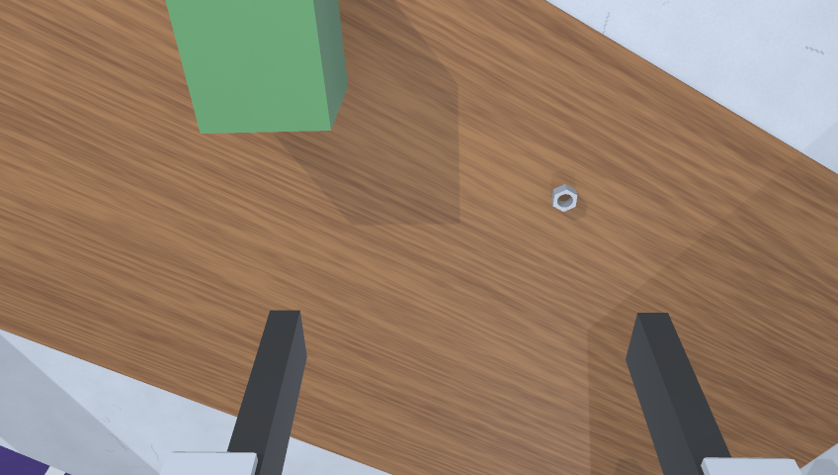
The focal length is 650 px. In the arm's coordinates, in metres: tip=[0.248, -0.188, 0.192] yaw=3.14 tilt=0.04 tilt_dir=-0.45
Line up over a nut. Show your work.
Nut: at (564, 204)
Going straight down, the gripper lands at: (464, 142)
Gap right in the picture ≈ 0.045 m
Gap up in the picture ≈ -0.028 m
Picture right, in the arm's axes = (cos(yaw), sin(yaw)) = (cos(3.14), sin(3.14)) = (-1.000, 0.002)
Picture up, in the arm's axes = (-sin(yaw), cos(yaw)) = (-0.002, -1.000)
Move = gap right × picture right + gap up × picture up = 0.045 × (-1.000, 0.002) + (-0.028) × (-0.002, -1.000) = (-0.045, 0.028) m
Target = tip + move = (0.248, -0.188) + (-0.045, 0.028) = (0.203, -0.160) m
Length of the move = √((-0.045)² + 0.028²) = 0.053 m
Lined up to begin with (within 0.02 m)? 0.053 ≥ 0.02, so no
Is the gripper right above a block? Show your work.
Block: at (261, 63)
Going straight down, the gripper lands at: (464, 142)
Gap right in the picture ≈ -0.068 m
Gap up in the picture ≈ 0.047 m
Picture right, in the arm's axes = (cos(yaw), sin(yaw)) = (cos(3.14), sin(3.14)) = (-1.000, 0.002)
Picture up, in the arm's axes = (-sin(yaw), cos(yaw)) = (-0.002, -1.000)
Move = gap right × picture right + gap up × picture up = -0.068 × (-1.000, 0.002) + 0.047 × (-0.002, -1.000) = (0.068, -0.047) m
Target = tip + move = (0.248, -0.188) + (0.068, -0.047) = (0.316, -0.235) m
Length of the move = √(0.068² + (-0.047)²) = 0.083 m
Lined up (within 0.02 m)? 0.083 ≥ 0.02, so no
